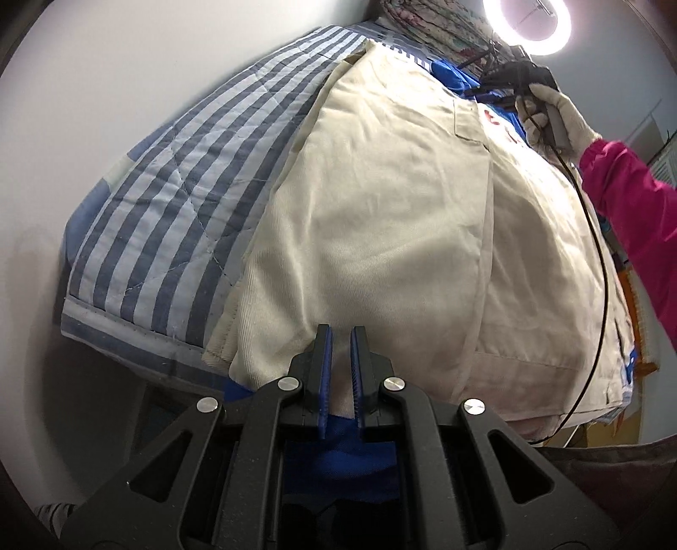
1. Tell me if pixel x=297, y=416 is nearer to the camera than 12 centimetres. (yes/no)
Yes
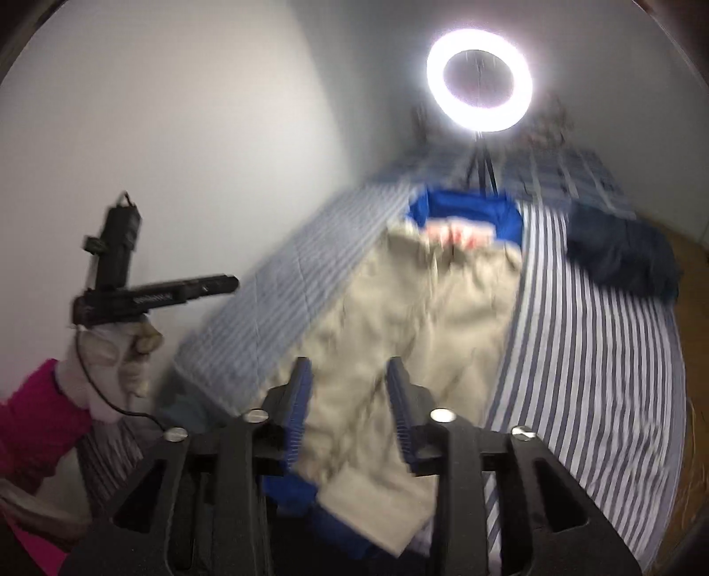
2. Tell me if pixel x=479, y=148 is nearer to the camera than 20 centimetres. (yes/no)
No
